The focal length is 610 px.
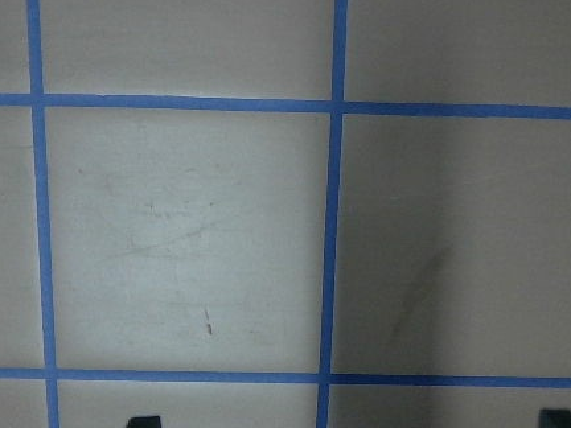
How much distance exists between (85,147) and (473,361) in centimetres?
38.1

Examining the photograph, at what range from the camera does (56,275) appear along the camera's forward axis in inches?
20.68

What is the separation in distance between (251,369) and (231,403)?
0.123 ft

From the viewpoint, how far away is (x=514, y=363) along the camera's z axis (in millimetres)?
544

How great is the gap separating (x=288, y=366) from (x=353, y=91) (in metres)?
0.24

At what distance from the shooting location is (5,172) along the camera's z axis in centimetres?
50.6

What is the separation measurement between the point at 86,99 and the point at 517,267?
1.265ft

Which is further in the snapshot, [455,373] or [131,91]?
[455,373]

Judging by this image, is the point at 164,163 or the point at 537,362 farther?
the point at 537,362

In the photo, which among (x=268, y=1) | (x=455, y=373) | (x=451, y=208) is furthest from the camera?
(x=455, y=373)

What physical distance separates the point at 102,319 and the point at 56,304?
41 mm

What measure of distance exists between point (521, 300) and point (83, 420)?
0.40 m

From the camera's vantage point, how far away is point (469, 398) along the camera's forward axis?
552mm

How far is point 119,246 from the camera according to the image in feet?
1.71

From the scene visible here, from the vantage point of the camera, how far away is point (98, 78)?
490 mm

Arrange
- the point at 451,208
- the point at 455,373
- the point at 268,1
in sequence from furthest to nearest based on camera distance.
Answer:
the point at 455,373 → the point at 451,208 → the point at 268,1

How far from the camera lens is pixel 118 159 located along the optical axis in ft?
1.65

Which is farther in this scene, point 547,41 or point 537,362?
point 537,362

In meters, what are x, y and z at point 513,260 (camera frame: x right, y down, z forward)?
(0.196, 0.040, 0.523)

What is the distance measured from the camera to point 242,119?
0.50 m

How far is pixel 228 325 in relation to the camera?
1.758 ft

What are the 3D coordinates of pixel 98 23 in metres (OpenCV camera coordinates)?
(-0.146, -0.149, 0.480)

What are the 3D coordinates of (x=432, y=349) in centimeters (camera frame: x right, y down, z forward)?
(13.0, 12.0, 54.1)
